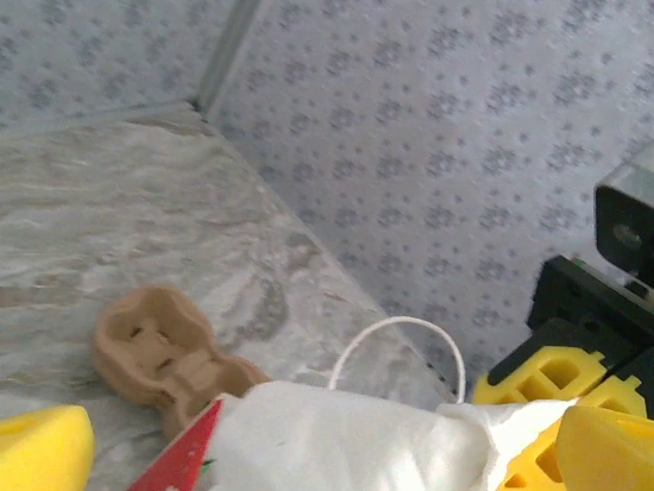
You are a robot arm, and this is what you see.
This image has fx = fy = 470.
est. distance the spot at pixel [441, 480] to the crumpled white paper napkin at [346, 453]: 3 centimetres
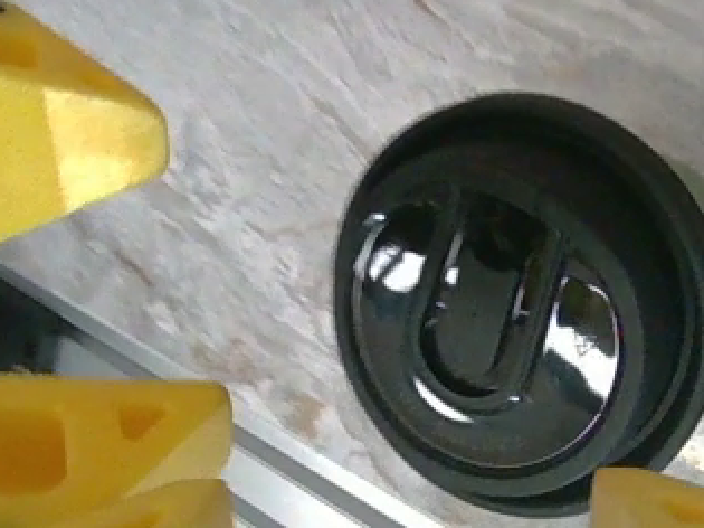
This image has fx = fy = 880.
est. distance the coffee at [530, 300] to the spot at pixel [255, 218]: 21 centimetres
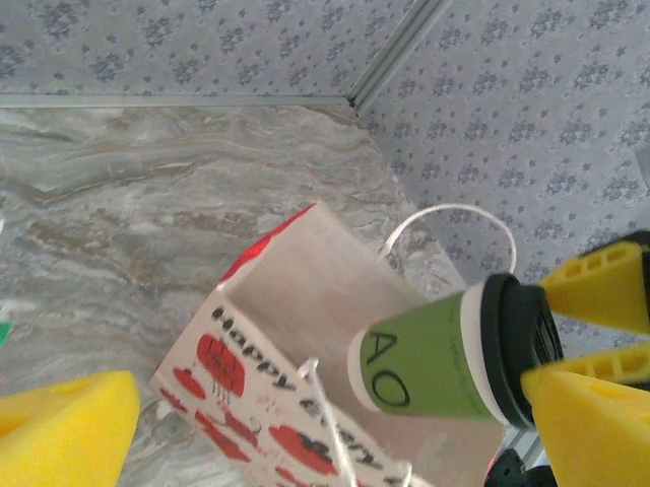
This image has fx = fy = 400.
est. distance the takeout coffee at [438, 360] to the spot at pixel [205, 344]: 15 centimetres
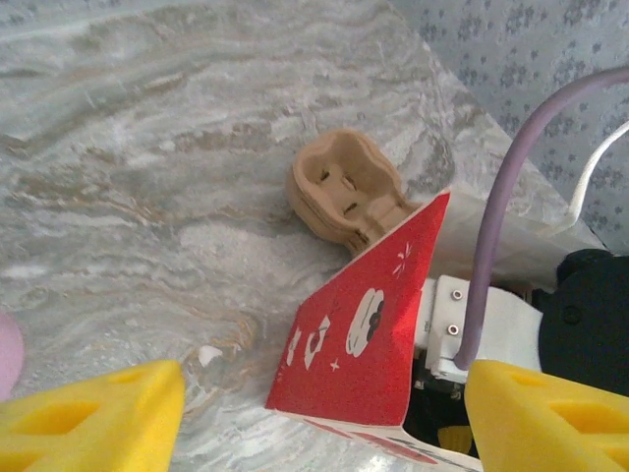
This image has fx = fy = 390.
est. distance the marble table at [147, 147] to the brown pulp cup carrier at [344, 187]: 22 centimetres
